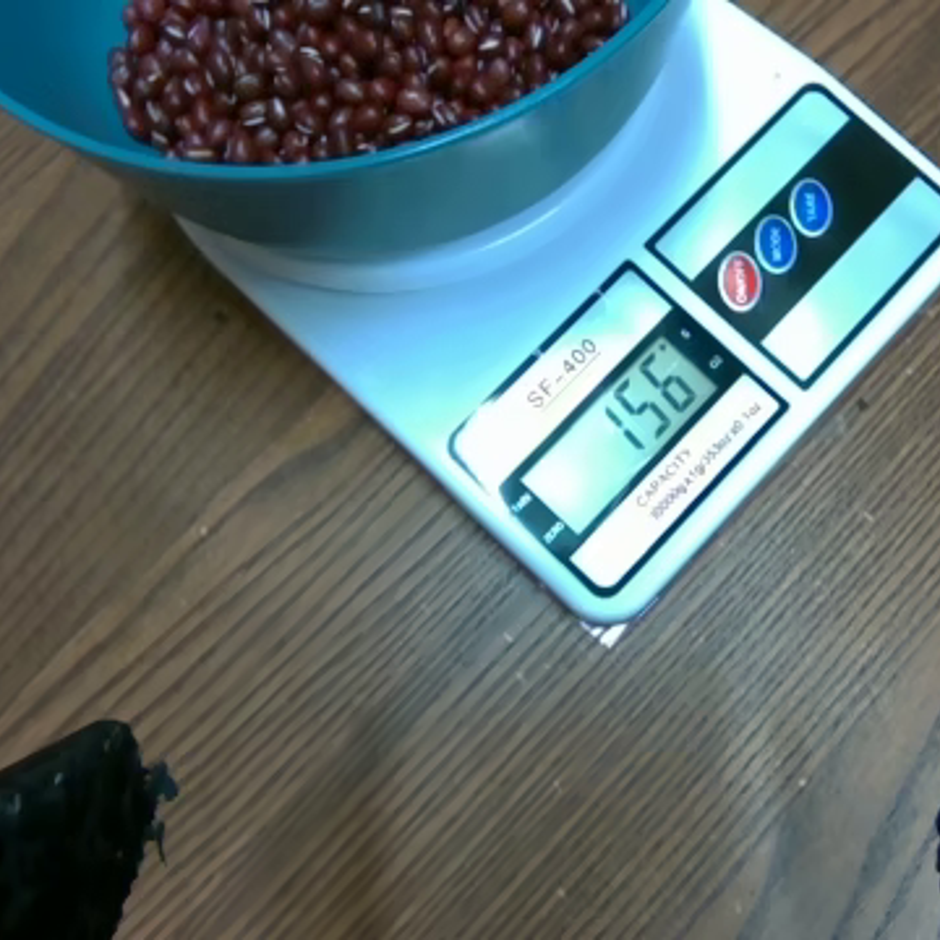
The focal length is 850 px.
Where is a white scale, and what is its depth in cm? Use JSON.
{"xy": [599, 356], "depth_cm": 21.4}
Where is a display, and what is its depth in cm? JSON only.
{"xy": [656, 392], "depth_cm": 21.3}
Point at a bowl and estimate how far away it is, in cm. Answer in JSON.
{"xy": [395, 199], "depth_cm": 15.4}
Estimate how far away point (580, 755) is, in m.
0.209
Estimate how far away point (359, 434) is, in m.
0.233
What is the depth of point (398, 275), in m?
0.206
